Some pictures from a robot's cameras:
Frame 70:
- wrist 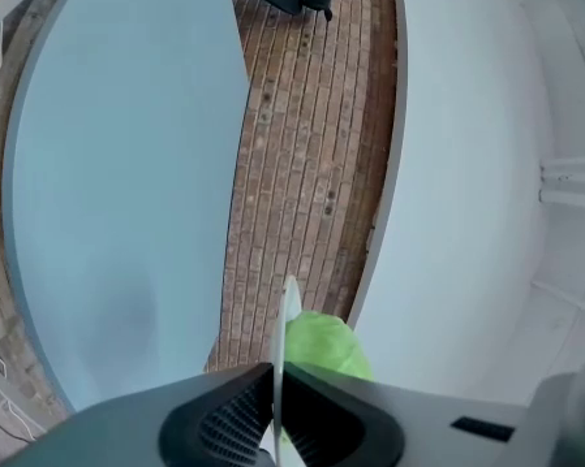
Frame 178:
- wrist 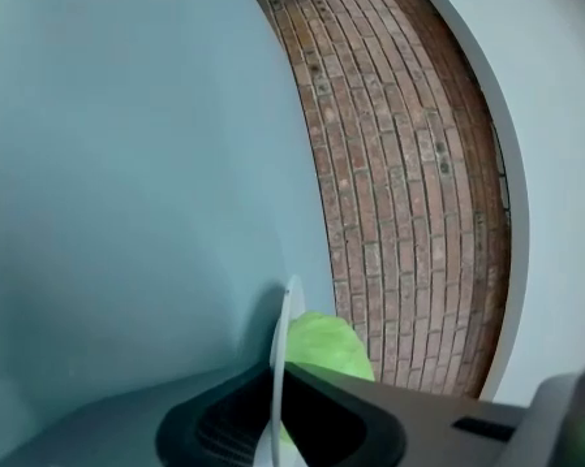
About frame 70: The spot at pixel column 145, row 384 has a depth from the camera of 21.9 cm.
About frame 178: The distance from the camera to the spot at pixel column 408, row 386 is 61.8 cm.
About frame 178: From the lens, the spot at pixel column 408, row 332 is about 62.2 cm away.
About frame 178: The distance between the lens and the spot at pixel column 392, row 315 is 63.5 cm.
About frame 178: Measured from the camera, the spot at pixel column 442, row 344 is 58.8 cm away.
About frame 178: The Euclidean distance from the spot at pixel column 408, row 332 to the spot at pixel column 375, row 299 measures 19.0 cm.
